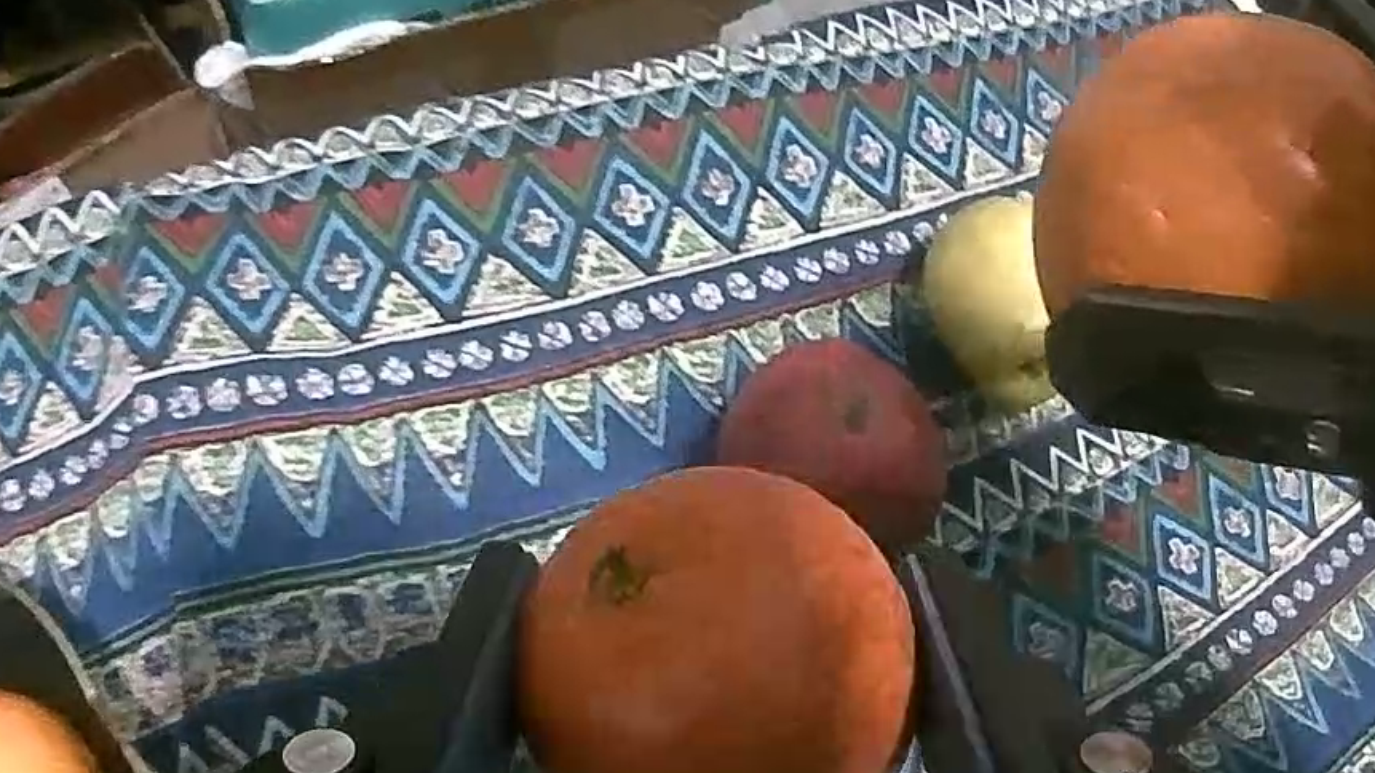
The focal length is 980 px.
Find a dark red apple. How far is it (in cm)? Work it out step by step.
Pixel: (828, 416)
Edges: (747, 380), (945, 484)
Apparent span = √((945 − 747)² + (484 − 380)²) = 224 px
Actual span ≈ 6.8 cm
Distance from the camera = focal length × actual span ÷ apparent span = 980 × 6.8 ÷ 224 = 29.8 cm
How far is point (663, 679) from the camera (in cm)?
8.9
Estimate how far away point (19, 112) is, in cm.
60.0
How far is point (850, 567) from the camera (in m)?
0.10
